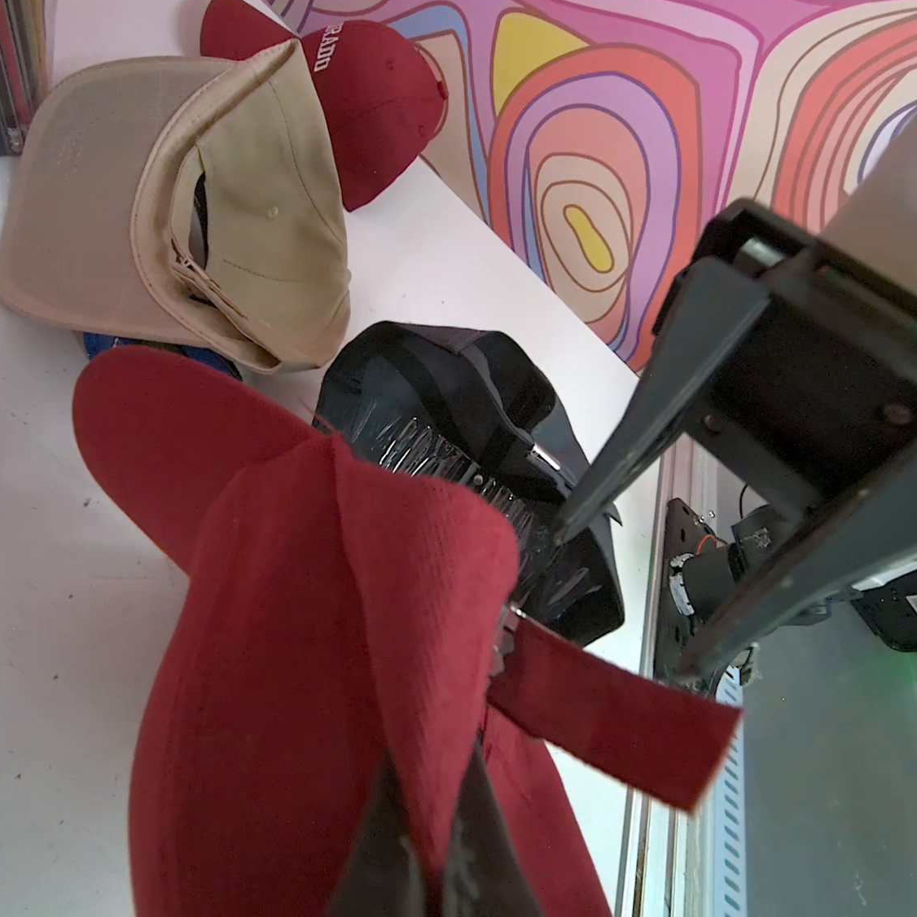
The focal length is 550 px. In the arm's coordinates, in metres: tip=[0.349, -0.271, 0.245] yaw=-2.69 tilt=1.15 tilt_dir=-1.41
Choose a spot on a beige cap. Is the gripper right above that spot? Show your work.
Beige cap: at (183, 218)
Going straight down, the gripper lands at: (156, 786)
Offset right in the picture ≈ -0.067 m, ignoring height (the point only appears right of the landing spot because of the viewpoint)
Offset up in the picture ≈ 0.272 m
Picture right, in the arm's axes = (cos(yaw), sin(yaw)) = (cos(-2.69), sin(-2.69)) = (-0.900, -0.436)
Picture up, in the arm's axes = (-sin(yaw), cos(yaw)) = (0.436, -0.900)
Move = offset right * picture right + offset up * picture up = -0.067 * (-0.900, -0.436) + 0.272 * (0.436, -0.900) = (0.179, -0.216) m
Target = tip + move = (0.349, -0.271) + (0.179, -0.216) = (0.528, -0.487) m
Distance to move = sqrt(0.179^2 + (-0.216)^2) = 0.281 m
Lined up (within 0.02 m)? 0.281 >= 0.02, so no
